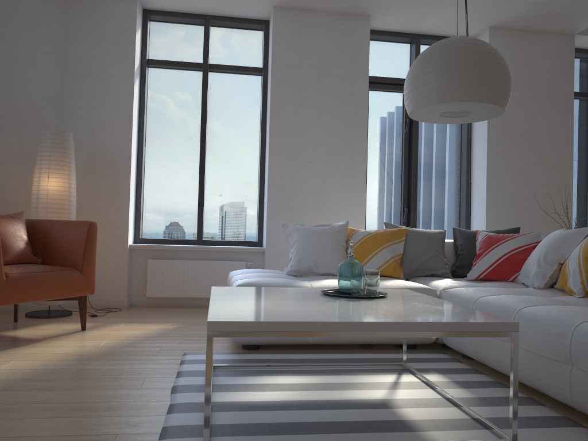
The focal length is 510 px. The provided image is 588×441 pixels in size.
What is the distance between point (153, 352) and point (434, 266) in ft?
7.18

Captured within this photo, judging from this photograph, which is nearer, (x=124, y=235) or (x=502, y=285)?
(x=502, y=285)

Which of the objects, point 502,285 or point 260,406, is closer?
point 260,406

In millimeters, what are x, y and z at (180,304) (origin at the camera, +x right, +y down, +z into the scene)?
(-1110, 823, 4984)

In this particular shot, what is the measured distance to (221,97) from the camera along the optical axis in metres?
5.42

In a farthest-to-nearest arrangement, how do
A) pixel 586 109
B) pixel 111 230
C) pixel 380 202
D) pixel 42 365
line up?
1. pixel 586 109
2. pixel 380 202
3. pixel 111 230
4. pixel 42 365

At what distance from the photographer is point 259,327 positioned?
5.47 ft

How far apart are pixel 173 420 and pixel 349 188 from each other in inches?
138

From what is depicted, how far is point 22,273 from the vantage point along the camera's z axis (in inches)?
126

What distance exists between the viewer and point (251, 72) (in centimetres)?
541

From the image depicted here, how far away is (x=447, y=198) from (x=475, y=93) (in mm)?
3211

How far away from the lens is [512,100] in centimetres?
541

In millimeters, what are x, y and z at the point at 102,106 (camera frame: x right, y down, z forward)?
(-1802, -1072, 4791)

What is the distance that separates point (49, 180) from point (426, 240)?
10.2 feet

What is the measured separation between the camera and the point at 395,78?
5643 mm

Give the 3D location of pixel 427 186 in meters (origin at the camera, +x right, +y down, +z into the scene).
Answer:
(1.50, -0.38, 5.74)

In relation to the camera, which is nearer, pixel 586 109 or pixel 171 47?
pixel 171 47

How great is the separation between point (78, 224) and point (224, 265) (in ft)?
5.22

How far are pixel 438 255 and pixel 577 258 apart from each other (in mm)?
1179

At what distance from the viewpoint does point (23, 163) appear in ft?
14.7

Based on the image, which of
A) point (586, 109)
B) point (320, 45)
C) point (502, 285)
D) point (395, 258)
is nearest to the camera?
point (502, 285)

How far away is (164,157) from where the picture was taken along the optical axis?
17.5 ft

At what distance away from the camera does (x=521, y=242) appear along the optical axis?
12.4ft
